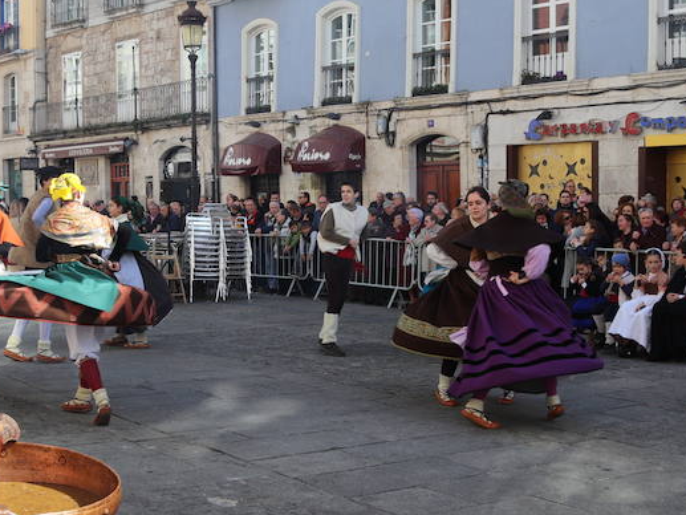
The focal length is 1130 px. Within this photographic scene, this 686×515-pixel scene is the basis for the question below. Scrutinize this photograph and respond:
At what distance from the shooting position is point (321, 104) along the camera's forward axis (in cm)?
2344

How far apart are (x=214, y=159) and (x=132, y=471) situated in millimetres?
20488

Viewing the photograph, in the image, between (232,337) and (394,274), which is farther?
(394,274)

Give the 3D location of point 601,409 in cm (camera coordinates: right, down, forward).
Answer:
(194, 114, 857)

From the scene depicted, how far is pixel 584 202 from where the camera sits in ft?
50.3

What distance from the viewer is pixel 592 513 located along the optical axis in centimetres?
562

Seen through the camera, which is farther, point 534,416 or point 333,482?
point 534,416

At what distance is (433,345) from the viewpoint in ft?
27.4

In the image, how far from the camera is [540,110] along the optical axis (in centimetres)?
1900

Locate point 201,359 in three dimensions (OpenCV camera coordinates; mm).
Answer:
(-1387, 991, 10925)

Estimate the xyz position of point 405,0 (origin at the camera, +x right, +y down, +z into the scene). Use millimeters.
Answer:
(1173, -4858, 21496)

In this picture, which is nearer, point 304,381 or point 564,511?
point 564,511

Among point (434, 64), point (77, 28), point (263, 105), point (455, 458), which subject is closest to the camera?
point (455, 458)

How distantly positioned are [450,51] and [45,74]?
1666 centimetres

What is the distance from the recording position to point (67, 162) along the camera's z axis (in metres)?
32.5

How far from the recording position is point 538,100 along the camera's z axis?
19.1 metres

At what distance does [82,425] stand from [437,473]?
101 inches

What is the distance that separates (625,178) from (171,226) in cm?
785

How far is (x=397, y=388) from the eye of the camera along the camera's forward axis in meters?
9.39

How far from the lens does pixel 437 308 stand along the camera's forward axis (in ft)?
27.5

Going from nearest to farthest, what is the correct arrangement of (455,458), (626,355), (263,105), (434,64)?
1. (455,458)
2. (626,355)
3. (434,64)
4. (263,105)

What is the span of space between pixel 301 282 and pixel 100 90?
1483 centimetres

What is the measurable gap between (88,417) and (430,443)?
95.6 inches
